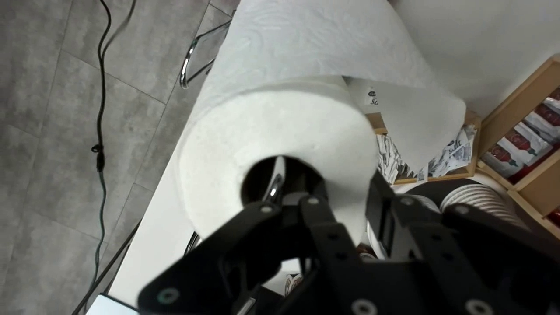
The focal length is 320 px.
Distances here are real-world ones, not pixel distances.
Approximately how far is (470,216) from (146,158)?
1535mm

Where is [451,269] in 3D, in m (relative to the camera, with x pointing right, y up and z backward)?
(0.043, -0.028, -0.082)

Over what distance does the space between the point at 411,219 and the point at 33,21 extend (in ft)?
5.217

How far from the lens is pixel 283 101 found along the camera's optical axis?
0.137 meters

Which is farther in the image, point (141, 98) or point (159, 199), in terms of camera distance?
point (141, 98)

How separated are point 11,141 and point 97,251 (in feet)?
2.264

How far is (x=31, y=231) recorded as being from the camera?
170.0cm

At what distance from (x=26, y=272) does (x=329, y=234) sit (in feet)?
7.758

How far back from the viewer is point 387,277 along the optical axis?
89 mm

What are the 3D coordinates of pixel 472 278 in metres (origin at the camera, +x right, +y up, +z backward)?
(0.046, -0.029, -0.078)

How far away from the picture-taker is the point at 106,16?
1209 millimetres

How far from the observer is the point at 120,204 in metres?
1.603

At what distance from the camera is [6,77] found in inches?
52.35

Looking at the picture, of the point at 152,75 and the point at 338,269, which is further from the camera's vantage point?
the point at 152,75

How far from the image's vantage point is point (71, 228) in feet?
5.514

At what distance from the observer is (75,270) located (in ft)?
5.986

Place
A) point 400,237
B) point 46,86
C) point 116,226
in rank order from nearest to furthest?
point 400,237
point 46,86
point 116,226
